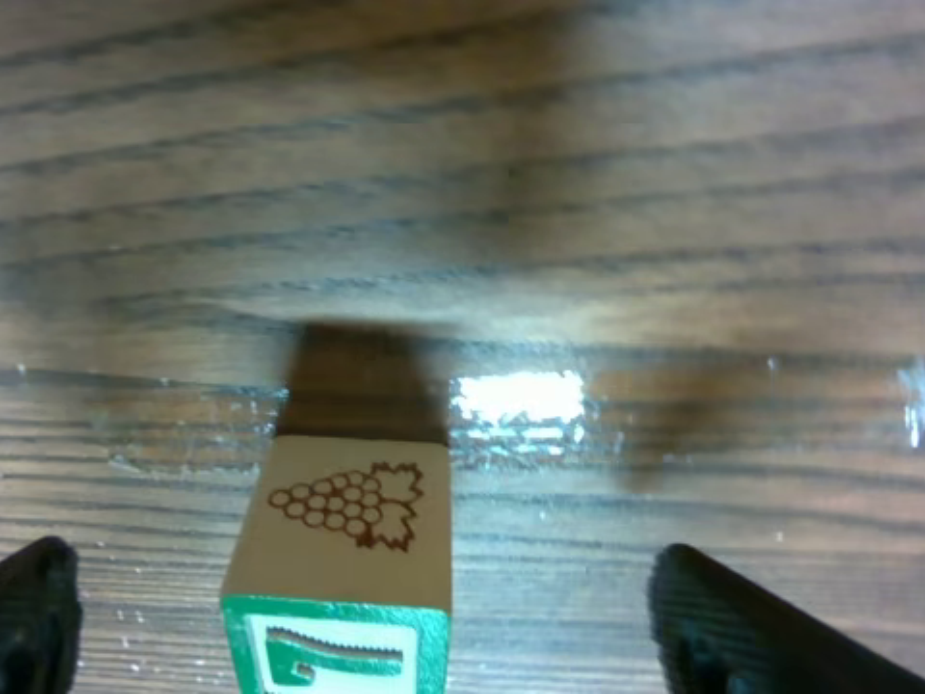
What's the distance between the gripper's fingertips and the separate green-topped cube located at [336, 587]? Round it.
0.02 meters
